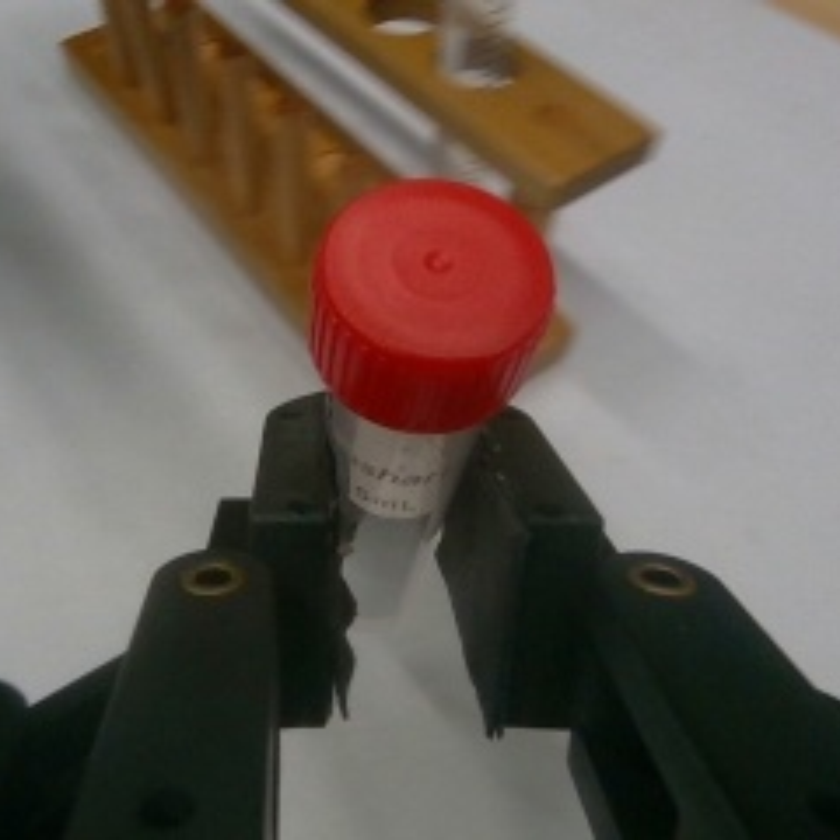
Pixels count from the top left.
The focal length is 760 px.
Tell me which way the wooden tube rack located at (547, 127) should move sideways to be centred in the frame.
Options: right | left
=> left
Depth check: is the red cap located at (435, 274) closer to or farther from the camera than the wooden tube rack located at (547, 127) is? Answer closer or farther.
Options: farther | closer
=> closer
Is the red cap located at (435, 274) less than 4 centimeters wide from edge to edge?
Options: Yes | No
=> Yes
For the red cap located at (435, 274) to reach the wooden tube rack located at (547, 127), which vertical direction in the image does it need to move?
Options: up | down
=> up
